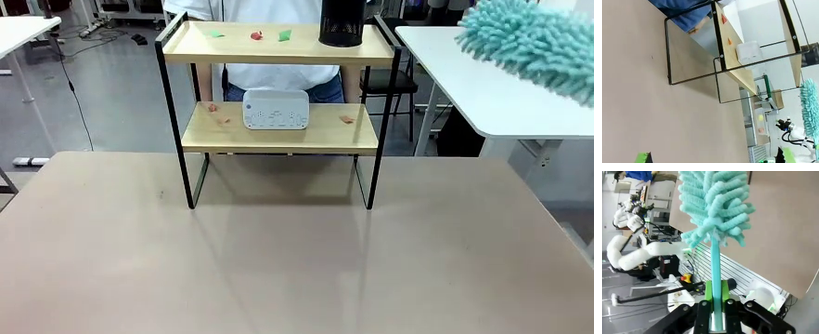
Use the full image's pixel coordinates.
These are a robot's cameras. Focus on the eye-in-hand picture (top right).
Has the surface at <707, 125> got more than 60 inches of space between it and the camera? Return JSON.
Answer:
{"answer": false}
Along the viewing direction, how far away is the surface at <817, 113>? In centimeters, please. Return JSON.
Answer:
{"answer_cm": 93.5}
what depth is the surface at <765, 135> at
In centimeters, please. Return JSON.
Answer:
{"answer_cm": 237.9}
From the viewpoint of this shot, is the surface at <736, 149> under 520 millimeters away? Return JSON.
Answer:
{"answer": false}
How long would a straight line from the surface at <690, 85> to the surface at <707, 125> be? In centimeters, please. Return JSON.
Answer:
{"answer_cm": 16.3}
